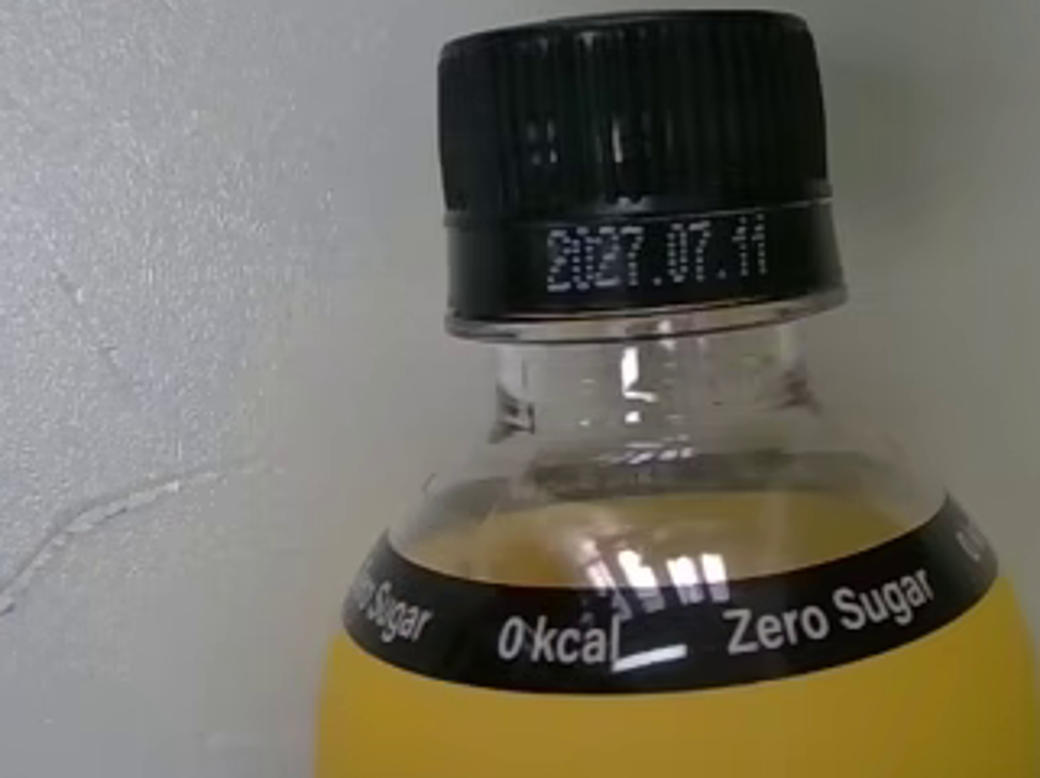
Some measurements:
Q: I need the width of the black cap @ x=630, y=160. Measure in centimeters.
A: approximately 2.1 centimeters
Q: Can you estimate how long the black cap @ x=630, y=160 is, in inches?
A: approximately 1.2 inches
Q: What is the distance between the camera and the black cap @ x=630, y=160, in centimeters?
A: approximately 9.0 centimeters
